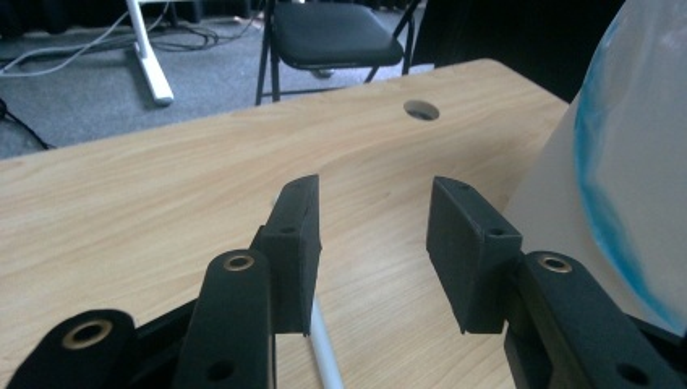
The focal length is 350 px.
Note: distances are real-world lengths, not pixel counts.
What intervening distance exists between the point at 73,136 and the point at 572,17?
68.74 inches

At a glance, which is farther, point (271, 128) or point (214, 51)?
point (214, 51)

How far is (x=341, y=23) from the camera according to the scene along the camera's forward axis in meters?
1.05

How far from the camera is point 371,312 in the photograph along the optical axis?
26.7cm

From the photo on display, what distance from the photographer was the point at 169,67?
1572 mm

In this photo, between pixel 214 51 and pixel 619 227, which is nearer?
pixel 619 227

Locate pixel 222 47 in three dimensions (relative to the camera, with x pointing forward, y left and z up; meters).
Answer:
(1.751, 0.603, 0.736)

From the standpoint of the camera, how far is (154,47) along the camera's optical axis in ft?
5.48

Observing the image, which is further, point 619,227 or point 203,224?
point 203,224

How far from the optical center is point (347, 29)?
102.7 centimetres

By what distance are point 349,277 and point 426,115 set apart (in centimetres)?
27.2

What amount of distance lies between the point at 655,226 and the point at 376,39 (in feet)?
3.11

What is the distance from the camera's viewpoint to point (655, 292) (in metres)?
0.20

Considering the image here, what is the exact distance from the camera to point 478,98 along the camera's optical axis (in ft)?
1.70

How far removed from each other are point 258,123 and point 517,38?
1.33m

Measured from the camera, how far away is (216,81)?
1.54 m

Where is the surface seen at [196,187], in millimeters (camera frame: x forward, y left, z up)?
(329, 137, 7)

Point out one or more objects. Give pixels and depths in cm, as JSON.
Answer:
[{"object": "white rod", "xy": [324, 349], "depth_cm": 23.4}]
